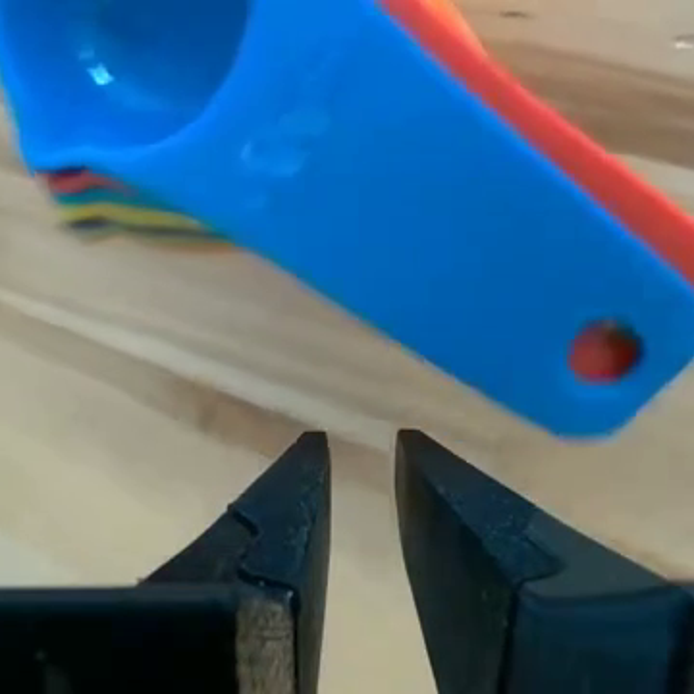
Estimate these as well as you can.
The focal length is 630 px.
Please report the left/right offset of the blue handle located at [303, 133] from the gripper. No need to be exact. 1 cm to the left.
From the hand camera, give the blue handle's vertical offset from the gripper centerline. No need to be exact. 5 cm up.
